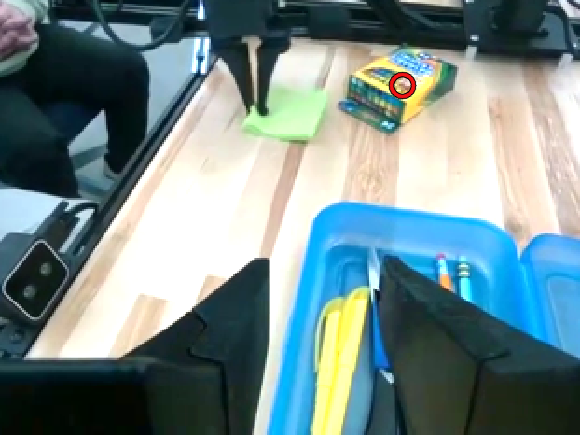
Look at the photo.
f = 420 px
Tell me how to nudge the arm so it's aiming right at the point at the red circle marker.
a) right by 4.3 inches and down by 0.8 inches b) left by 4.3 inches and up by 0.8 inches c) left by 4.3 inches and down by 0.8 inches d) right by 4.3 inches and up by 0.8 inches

d) right by 4.3 inches and up by 0.8 inches

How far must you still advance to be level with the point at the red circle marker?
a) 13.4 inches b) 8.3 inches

a) 13.4 inches

